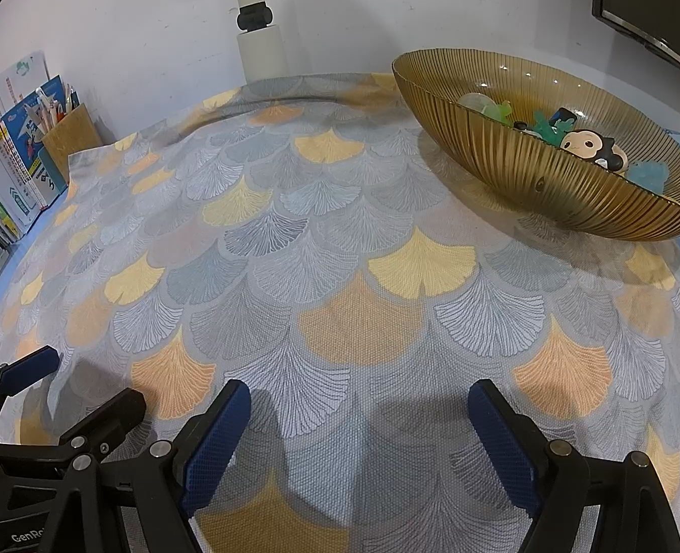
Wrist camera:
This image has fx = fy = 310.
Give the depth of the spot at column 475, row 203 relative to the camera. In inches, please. 7.2 in.
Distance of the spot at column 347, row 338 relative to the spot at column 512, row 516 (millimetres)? 104 mm or so.
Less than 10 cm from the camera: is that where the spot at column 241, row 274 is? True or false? False.
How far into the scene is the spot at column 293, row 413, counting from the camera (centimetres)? 11.7 cm, roughly.
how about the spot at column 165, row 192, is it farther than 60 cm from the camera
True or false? False.
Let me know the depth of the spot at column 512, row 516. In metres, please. Maybe 0.076 m.
